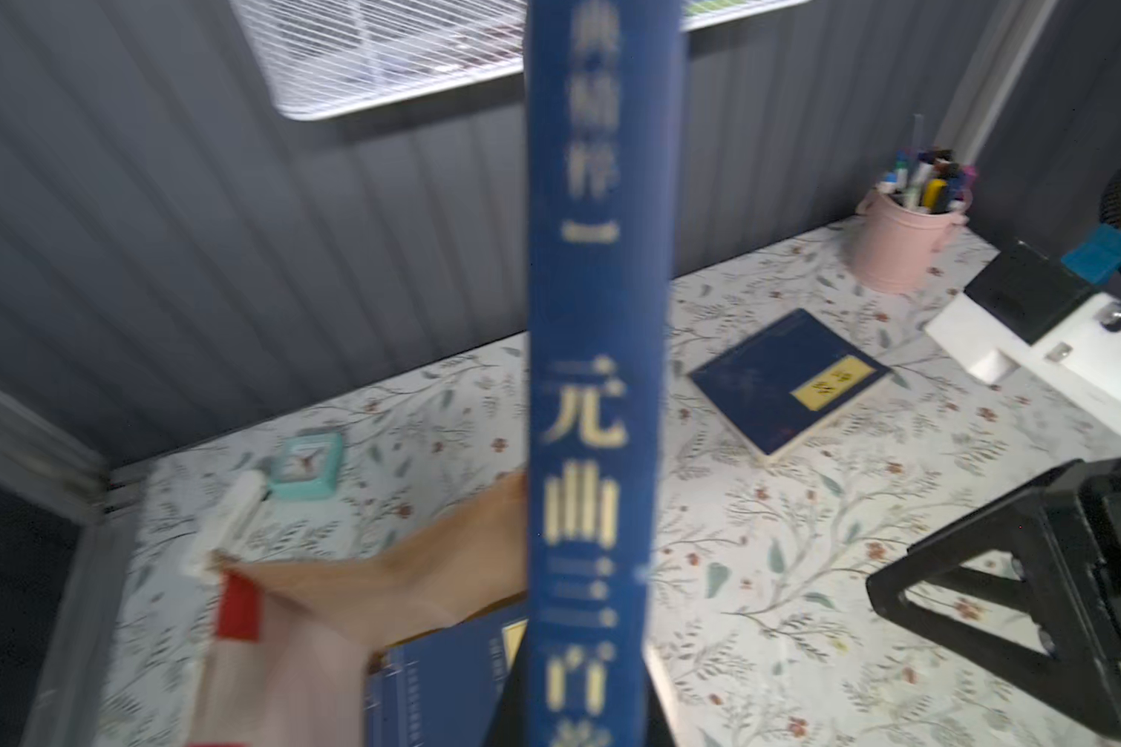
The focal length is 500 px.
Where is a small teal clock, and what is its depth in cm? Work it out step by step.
Pixel: (309, 461)
Edges: (274, 466), (340, 466)
Apparent span = 340 - 274 = 66 px
Actual span ≈ 7.2 cm
Distance = focal length * actual span / apparent span = 500 * 7.2 / 66 = 54.5 cm
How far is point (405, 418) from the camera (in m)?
0.60
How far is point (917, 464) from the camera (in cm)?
50.9
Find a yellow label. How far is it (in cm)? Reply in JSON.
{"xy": [848, 371], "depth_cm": 56.9}
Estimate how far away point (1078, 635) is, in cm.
15.1
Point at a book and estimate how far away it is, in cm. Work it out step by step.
Pixel: (793, 374)
Edges: (760, 330), (824, 426)
Apparent span = sqrt((824 - 760)^2 + (426 - 330)^2) = 115 px
Actual span ≈ 13.9 cm
Distance = focal length * actual span / apparent span = 500 * 13.9 / 115 = 60.4 cm
